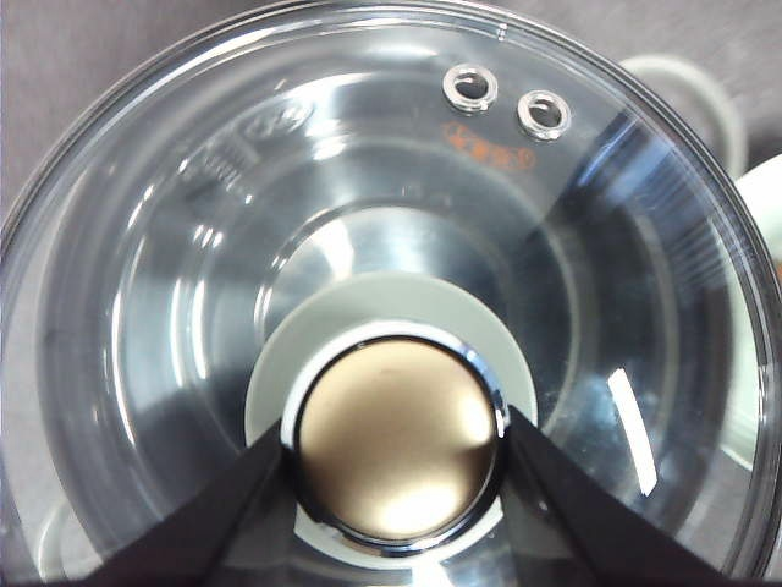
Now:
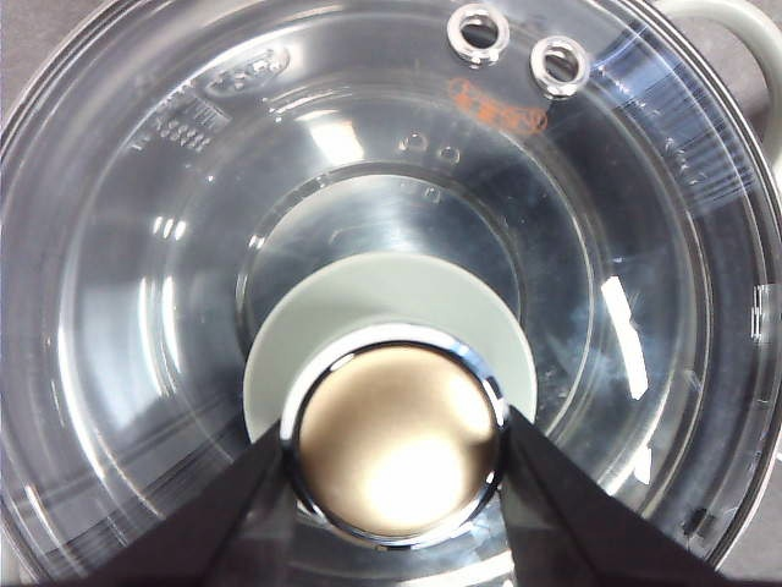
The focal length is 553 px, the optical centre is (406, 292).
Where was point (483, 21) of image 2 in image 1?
[474, 79]
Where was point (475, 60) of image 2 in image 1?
[468, 109]
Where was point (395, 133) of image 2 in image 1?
[399, 173]
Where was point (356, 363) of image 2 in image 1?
moved
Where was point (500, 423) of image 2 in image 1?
moved
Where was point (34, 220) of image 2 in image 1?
[101, 234]
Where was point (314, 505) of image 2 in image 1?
moved
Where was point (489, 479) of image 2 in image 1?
moved
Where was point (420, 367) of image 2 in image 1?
moved
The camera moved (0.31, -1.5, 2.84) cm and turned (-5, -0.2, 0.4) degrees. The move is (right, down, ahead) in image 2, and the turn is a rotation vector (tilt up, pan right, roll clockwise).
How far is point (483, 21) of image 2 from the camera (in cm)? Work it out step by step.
Match in image 1: (474, 79)
Lens distortion: small
With the camera's turn undone = (474, 79) rotated by (5, 0.2, -0.4) degrees = (477, 21)
Disparity in x = 477 − 483 = -6 px, too small to triangulate
Depth ≈ 14.7 cm
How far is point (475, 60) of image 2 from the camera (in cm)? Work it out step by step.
Match in image 1: (468, 109)
Lens distortion: small
With the camera's turn undone = (468, 109) rotated by (5, 0.2, -0.4) degrees = (471, 53)
Disparity in y = 53 − 60 = -7 px, too small to triangulate
Depth ≈ 15.1 cm
